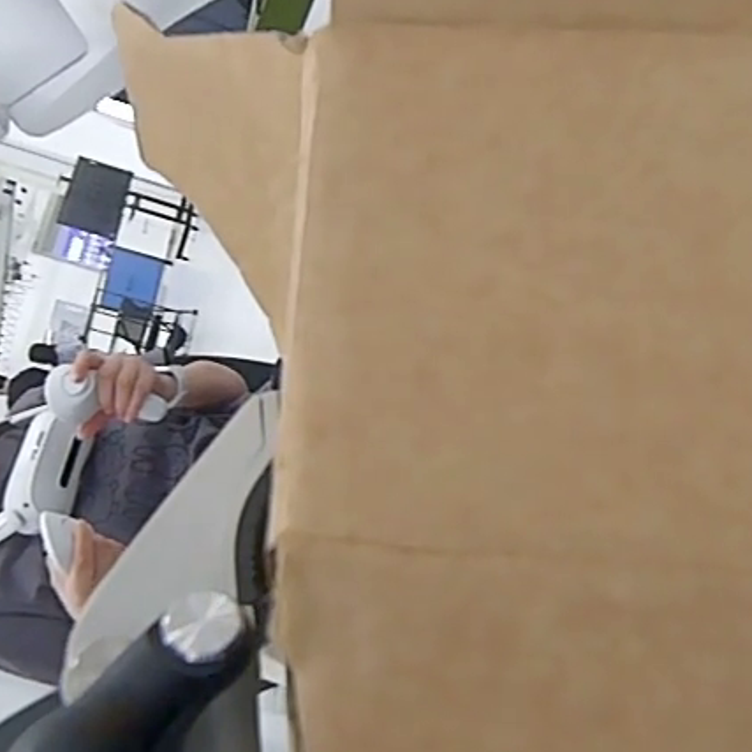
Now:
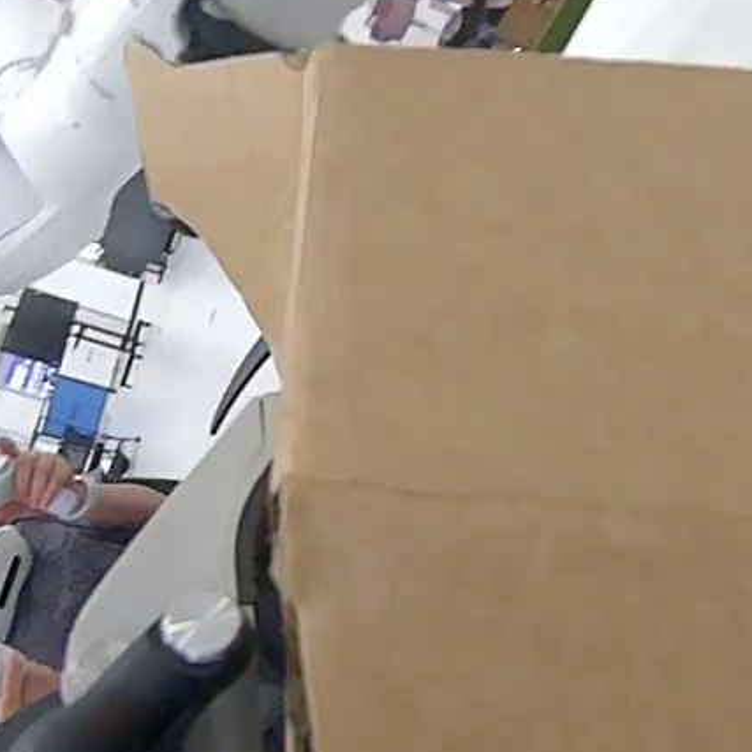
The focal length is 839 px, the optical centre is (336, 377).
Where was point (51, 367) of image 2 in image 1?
[107, 239]
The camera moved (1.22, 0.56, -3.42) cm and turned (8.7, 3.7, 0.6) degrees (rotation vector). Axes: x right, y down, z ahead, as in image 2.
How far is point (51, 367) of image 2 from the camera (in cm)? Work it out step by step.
In image 1: (107, 239)
Lens distortion: small
Corrected for the turn = (107, 239) rotated by (-8.7, -3.7, -0.6) degrees = (50, 369)
Parallax in y = 369 - 367 = 2 px, too small to triangulate
Depth ≈ 562.9 cm
